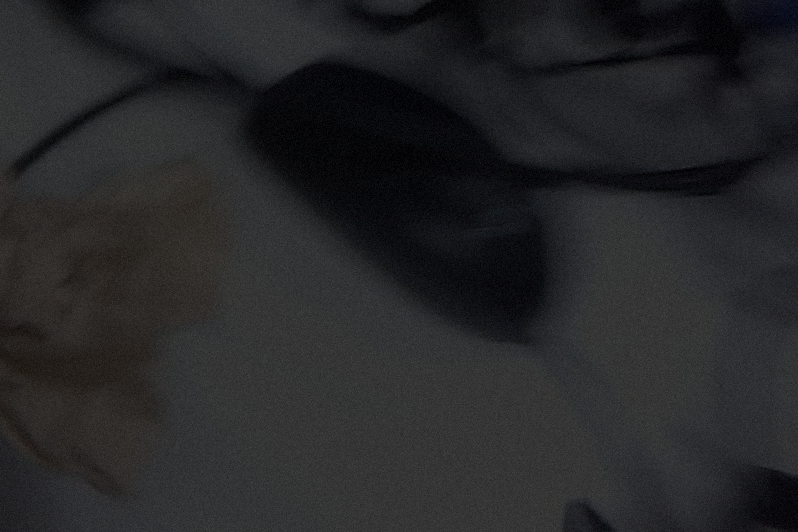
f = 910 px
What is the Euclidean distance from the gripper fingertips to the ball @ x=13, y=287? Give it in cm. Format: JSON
{"estimate_cm": 12.5}
